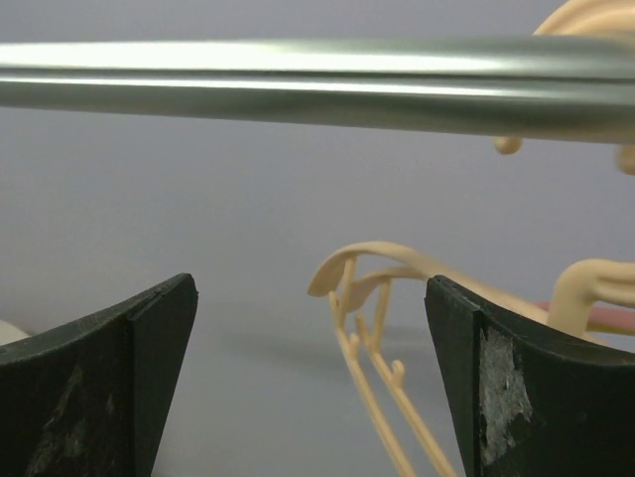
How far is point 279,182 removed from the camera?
39.1 cm

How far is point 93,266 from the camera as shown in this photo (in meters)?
0.46

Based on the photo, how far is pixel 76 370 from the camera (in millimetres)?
73

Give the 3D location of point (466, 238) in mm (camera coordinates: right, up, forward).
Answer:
(135, -3, 371)

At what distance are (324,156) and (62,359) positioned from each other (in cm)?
32.5

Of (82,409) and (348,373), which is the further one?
(348,373)

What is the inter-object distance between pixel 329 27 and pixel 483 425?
13.86 inches

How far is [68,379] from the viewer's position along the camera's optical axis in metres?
0.07

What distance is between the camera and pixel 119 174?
0.42 metres

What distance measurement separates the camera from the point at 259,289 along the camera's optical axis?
1.414 ft

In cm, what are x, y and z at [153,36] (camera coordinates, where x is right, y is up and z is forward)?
(-16.7, 19.3, 37.5)

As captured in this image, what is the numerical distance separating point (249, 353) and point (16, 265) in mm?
313

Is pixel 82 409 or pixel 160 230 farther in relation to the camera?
pixel 160 230

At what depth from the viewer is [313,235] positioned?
0.40 meters

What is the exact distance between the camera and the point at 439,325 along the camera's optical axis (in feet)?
0.40

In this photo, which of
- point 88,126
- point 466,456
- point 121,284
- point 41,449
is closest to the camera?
point 41,449

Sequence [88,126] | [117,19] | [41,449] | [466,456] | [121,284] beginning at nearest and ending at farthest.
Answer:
[41,449] → [466,456] → [117,19] → [88,126] → [121,284]

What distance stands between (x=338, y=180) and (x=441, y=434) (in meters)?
0.31

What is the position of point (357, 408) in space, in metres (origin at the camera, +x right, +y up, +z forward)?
(0.039, -0.204, 0.458)

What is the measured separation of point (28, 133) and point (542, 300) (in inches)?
22.18

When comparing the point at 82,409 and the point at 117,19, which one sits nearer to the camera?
the point at 82,409

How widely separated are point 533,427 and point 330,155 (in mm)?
327

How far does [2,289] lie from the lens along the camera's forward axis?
498 mm
